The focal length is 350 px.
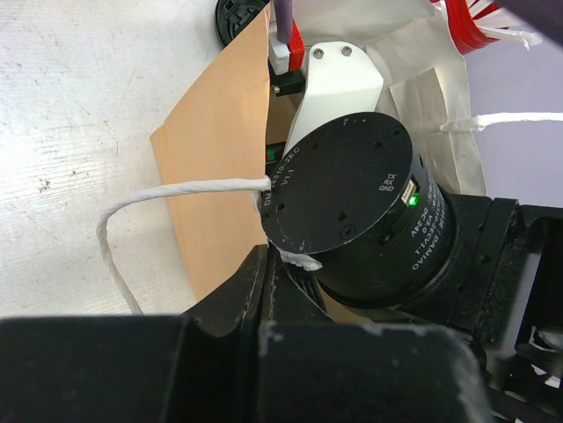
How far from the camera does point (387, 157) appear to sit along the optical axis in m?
0.108

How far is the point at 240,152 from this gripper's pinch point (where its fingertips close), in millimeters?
50

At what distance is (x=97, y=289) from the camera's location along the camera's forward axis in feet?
1.087

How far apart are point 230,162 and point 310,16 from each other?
0.086m

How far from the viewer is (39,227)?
12.12 inches

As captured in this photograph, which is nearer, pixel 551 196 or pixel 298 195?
pixel 298 195

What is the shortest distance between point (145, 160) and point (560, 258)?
341 mm

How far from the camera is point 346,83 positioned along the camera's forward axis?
0.185 metres

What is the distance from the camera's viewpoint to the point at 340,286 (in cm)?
12.1

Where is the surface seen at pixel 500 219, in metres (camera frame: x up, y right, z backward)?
(-0.002, 0.079, -0.122)

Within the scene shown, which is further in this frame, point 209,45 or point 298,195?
point 209,45

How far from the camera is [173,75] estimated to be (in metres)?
0.369

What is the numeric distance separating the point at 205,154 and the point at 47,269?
0.216 m

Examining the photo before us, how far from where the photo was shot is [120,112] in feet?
1.122

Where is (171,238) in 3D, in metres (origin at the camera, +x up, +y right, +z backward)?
(-0.024, -0.115, -0.367)

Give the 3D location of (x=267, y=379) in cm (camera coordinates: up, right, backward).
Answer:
(-1.4, -0.1, -3.0)

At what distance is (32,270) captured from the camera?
305 mm

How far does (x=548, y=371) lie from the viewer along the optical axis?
0.353ft

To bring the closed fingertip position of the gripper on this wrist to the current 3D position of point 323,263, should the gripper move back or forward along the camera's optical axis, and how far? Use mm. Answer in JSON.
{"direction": "back", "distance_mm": 40}

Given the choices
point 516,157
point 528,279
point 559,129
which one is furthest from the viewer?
point 516,157

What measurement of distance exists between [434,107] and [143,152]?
10.90 inches

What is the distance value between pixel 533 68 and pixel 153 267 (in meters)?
0.640

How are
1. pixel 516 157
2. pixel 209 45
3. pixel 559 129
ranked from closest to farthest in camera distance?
pixel 209 45 < pixel 559 129 < pixel 516 157

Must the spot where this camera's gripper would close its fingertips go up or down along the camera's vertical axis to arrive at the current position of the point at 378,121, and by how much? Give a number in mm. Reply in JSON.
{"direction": "up", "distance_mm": 49}

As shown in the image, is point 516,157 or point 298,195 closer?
point 298,195

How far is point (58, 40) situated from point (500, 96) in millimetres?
653

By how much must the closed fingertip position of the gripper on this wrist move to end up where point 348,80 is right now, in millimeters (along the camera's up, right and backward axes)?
(89, 42, -36)
